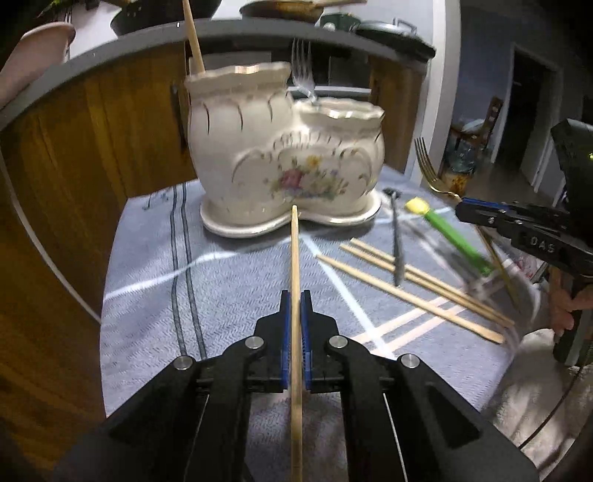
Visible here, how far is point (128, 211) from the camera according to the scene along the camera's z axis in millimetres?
267

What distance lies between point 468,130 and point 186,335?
2.33 meters

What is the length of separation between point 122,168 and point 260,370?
1.635ft

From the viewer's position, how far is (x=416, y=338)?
14.0 centimetres

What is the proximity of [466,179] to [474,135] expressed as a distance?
30.26 inches

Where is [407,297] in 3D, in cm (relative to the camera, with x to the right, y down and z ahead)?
(9.4, 4.5, 16.9)

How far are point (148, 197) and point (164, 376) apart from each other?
31.2cm

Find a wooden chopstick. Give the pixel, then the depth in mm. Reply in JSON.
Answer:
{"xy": [295, 266], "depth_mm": 147}

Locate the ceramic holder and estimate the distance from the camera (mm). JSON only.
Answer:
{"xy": [285, 155], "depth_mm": 161}

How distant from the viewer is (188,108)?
0.38m

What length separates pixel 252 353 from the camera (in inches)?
2.92

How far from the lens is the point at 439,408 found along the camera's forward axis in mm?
43

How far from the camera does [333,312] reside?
16.2cm

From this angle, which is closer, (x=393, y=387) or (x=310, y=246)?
(x=393, y=387)

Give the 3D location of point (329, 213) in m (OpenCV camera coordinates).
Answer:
(0.033, -0.027, 0.208)

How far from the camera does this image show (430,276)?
180 mm

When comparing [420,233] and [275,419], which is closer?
[275,419]

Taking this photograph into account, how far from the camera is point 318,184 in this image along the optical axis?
0.18 m

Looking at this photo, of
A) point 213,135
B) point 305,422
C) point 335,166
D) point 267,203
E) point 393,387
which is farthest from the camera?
point 267,203
